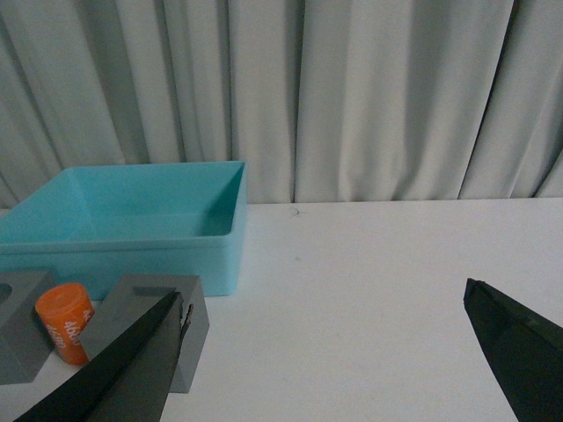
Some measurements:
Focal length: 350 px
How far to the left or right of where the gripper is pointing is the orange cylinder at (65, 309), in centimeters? 23 cm to the left or so.
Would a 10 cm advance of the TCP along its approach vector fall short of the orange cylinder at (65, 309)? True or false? True.
